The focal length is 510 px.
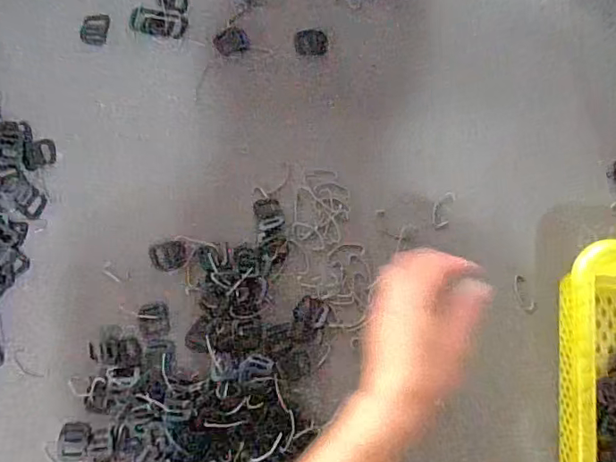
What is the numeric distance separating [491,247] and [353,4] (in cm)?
29.3

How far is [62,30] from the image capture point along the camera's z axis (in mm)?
536

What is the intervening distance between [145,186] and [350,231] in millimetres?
209

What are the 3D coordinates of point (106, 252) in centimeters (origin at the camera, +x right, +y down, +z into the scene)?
(-19.4, 2.1, 50.8)

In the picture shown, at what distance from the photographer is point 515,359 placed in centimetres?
49.9

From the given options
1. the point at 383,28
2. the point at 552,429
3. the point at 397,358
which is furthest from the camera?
the point at 383,28

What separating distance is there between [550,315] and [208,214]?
354 millimetres

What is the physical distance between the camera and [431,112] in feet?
1.738

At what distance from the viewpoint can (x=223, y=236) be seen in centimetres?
50.6

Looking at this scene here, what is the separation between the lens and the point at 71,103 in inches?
20.76

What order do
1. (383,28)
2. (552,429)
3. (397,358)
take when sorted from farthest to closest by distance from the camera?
(383,28)
(552,429)
(397,358)

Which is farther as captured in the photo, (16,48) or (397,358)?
(16,48)

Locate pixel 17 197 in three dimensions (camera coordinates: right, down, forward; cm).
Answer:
(-27.9, -3.3, 51.1)

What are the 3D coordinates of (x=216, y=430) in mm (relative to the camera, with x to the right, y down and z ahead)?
(-83, 183, 478)

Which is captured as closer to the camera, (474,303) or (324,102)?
(474,303)

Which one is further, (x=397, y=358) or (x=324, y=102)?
(x=324, y=102)

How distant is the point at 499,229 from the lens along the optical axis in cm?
52.0

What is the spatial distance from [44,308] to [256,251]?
205mm

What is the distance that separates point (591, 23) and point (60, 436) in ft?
2.240

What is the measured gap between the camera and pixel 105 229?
1.682 feet

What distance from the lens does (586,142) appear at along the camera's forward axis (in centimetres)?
53.1

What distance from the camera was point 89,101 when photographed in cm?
52.9

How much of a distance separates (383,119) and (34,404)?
43.2 cm
